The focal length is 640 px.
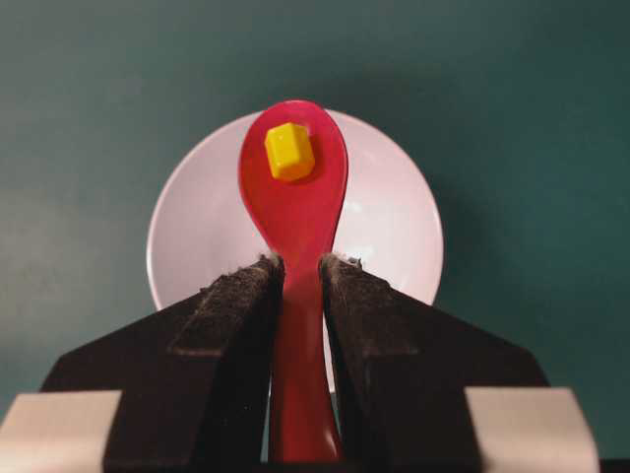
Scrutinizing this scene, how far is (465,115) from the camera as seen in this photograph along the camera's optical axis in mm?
416

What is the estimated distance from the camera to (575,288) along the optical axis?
384 millimetres

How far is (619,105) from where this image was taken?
0.411 meters

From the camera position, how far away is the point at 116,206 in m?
0.418

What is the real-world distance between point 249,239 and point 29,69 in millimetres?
210

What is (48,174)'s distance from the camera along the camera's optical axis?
16.83 inches

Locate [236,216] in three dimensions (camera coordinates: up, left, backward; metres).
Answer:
(0.018, 0.045, -0.384)

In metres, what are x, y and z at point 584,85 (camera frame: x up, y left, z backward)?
(0.104, -0.178, -0.416)

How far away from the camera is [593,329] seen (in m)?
0.377

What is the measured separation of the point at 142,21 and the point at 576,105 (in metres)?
0.301

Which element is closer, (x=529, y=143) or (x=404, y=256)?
(x=404, y=256)

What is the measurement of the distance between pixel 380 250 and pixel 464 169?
79mm

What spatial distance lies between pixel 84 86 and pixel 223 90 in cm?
9.8

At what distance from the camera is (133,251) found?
16.12 inches

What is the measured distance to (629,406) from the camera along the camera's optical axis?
0.364 meters

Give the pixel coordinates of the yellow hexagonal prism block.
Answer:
(289, 151)

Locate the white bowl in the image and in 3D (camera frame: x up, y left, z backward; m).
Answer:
(394, 228), at (0.010, -0.048, -0.373)

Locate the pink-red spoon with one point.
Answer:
(295, 197)
